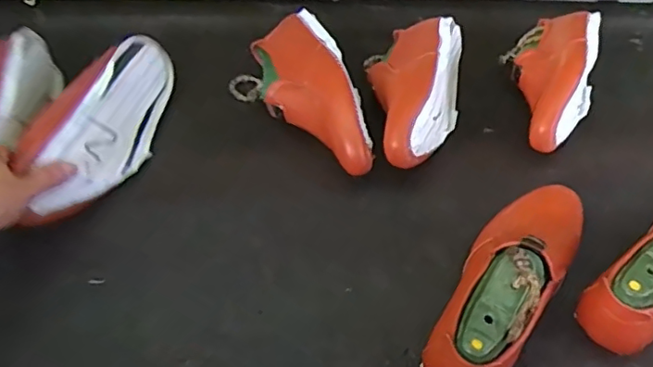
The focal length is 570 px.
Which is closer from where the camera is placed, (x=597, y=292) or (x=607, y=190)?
(x=597, y=292)

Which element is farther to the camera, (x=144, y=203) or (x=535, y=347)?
(x=144, y=203)

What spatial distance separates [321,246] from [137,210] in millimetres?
203

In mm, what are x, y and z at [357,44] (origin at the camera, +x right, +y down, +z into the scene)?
(52, -221, 916)

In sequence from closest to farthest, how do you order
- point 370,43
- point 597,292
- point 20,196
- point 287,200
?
point 597,292 < point 20,196 < point 287,200 < point 370,43

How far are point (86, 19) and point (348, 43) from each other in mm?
396

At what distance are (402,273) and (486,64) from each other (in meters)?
0.371

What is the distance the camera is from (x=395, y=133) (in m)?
0.625

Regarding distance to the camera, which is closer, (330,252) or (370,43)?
(330,252)

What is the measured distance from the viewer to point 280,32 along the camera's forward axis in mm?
746

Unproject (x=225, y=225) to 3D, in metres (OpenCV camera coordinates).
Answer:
(-0.108, 0.046, 0.632)

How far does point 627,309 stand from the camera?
48.1cm

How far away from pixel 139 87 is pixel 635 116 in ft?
2.090

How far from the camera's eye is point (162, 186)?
672 mm

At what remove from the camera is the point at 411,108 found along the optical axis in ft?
2.056

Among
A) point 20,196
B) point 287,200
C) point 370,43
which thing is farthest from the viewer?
point 370,43

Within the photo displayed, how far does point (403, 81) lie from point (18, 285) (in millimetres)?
442

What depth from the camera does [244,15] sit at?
2.980ft

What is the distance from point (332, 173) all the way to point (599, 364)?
1.106ft

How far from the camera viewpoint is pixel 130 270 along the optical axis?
1.956ft

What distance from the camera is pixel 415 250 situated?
1.957ft

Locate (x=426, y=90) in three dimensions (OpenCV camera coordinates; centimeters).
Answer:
(11.3, -10.5, 64.2)

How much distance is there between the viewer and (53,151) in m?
0.601
